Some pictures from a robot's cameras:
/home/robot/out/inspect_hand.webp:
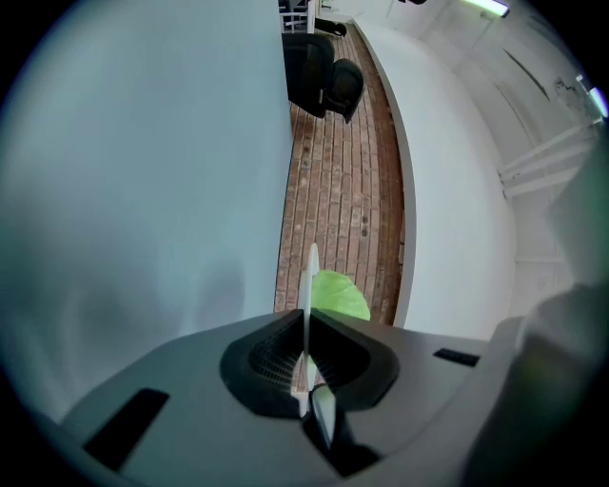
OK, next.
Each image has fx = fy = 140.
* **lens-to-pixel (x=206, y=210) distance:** 0.164 metres
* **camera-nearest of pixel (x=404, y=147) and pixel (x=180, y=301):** pixel (x=180, y=301)
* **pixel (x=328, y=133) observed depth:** 0.737 metres
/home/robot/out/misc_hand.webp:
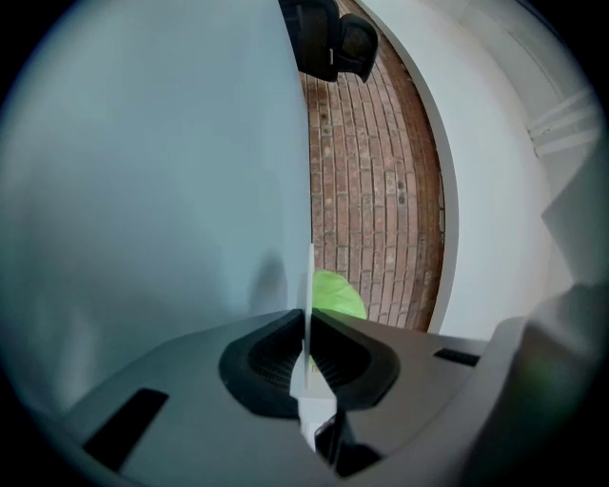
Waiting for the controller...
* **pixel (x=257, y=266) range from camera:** 0.162 metres
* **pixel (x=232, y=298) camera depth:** 0.113 metres
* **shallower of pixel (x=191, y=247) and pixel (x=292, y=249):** pixel (x=191, y=247)
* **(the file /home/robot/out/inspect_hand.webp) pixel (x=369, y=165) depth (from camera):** 0.729 metres
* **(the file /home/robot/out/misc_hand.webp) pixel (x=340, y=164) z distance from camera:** 0.597 metres
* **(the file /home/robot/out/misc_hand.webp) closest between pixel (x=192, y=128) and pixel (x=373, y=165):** pixel (x=192, y=128)
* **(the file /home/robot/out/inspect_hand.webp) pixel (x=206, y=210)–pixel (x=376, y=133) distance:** 1.059 metres
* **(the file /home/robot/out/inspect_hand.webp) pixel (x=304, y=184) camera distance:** 0.712 metres
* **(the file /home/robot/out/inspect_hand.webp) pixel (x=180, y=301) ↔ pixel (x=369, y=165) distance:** 0.937 metres
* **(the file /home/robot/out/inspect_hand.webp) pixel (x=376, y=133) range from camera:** 0.746 metres
